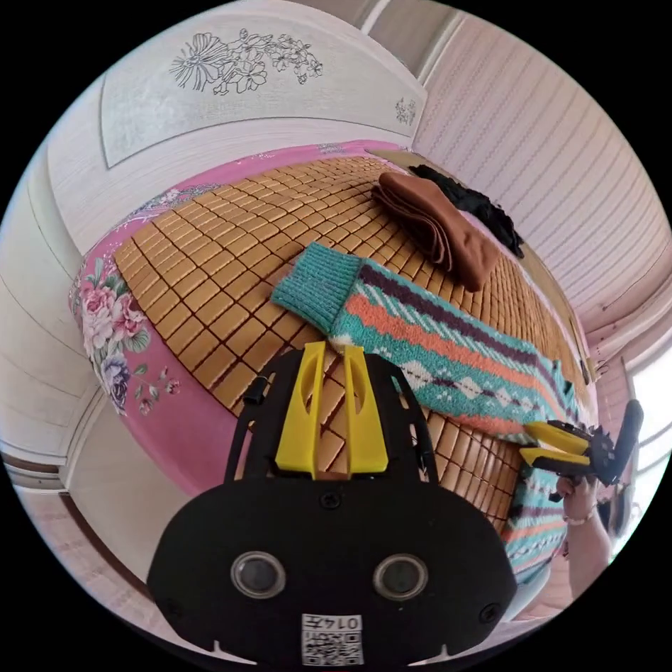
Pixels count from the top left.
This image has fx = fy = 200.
nearer to lens (the spot at pixel (452,421) / the spot at pixel (176,420)) - the spot at pixel (176,420)
nearer of the spot at pixel (299,221) and the spot at pixel (478,484) - the spot at pixel (478,484)
distance the spot at pixel (478,484) to the spot at pixel (299,221) - 457 mm
